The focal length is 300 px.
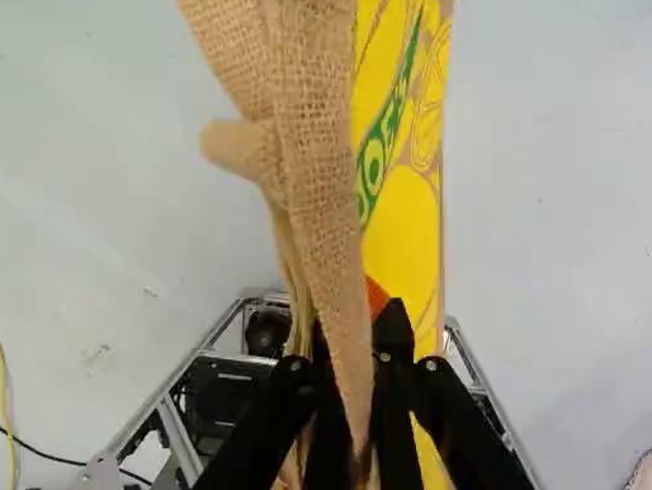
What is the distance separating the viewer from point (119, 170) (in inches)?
31.52

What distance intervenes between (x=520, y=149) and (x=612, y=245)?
368 millimetres

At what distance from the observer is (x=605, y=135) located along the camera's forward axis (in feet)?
2.07

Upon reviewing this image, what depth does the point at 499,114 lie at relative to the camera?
65.3cm

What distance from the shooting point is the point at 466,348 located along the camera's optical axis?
0.65m

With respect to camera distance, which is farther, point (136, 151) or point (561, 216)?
point (136, 151)

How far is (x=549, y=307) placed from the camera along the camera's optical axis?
777 mm

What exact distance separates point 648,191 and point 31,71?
59.50 inches

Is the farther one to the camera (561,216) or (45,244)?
(45,244)

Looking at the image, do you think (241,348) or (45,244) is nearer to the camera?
(241,348)

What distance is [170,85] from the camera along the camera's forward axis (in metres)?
0.72

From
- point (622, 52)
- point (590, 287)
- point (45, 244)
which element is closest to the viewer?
point (622, 52)

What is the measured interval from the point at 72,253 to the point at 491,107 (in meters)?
1.12

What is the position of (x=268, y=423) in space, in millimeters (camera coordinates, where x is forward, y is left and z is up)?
(107, 19, -60)

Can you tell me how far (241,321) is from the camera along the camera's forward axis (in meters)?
0.81

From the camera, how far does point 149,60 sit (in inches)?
28.13

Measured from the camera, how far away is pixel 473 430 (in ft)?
0.31

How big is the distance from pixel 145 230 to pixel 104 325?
326 mm

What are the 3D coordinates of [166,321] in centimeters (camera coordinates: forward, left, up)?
(91.8, 44.2, -21.5)

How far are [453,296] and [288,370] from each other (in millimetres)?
771

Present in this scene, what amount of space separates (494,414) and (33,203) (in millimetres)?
1149

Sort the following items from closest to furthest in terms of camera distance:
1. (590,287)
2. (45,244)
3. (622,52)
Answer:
1. (622,52)
2. (590,287)
3. (45,244)

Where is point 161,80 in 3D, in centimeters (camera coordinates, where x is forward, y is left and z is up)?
(72.4, 36.9, 37.4)
